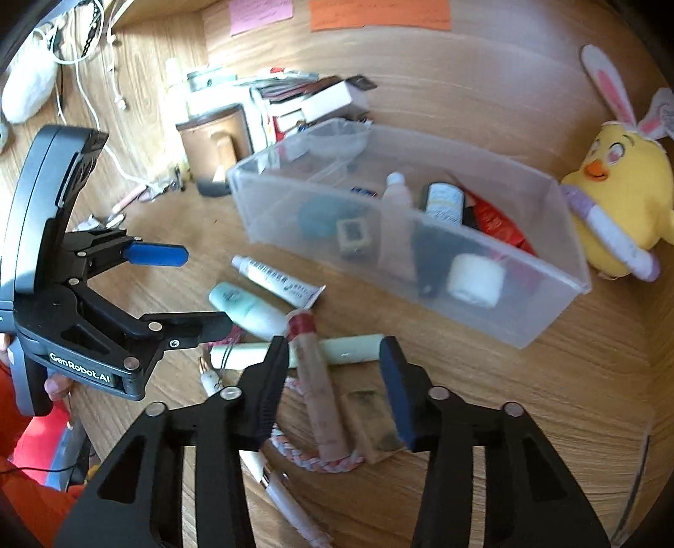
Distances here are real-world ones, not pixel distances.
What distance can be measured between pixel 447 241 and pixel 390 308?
7.0cm

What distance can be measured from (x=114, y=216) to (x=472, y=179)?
0.538m

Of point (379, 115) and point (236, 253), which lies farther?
point (379, 115)

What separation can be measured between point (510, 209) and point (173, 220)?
1.324ft

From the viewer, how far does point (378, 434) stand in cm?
10.8

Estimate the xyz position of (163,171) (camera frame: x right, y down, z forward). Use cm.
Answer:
(-33.4, -21.3, 40.2)

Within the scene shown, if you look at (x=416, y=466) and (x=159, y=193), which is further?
(x=159, y=193)

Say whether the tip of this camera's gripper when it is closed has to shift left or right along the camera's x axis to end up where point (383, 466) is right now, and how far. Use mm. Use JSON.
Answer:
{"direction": "right", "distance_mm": 26}

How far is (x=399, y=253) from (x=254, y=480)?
15.6 cm

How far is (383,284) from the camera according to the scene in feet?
0.612

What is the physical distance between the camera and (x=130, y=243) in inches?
6.23

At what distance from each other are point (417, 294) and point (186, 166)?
1.297 ft

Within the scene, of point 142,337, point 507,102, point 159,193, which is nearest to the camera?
point 142,337

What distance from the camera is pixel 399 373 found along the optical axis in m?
0.087

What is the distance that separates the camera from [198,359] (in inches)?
6.18

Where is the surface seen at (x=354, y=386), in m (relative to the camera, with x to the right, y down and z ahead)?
(0.013, 0.062, 0.144)

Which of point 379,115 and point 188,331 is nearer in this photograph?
point 188,331

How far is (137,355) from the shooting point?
85 millimetres

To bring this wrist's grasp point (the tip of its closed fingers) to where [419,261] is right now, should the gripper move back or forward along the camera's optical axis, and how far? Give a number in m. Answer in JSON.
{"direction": "forward", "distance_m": 0.019}

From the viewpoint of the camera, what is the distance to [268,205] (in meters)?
0.189

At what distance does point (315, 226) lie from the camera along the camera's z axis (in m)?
0.179

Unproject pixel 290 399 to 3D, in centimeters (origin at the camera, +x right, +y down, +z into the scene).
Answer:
(-2.5, 7.0, 14.0)

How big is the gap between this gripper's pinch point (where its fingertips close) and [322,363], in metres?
0.010

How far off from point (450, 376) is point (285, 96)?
0.352 metres

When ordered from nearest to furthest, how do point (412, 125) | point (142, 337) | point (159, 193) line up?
1. point (142, 337)
2. point (412, 125)
3. point (159, 193)

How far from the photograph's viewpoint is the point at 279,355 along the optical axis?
9.8 cm

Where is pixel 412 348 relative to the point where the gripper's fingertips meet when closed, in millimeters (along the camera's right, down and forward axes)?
(50, 7, 28)
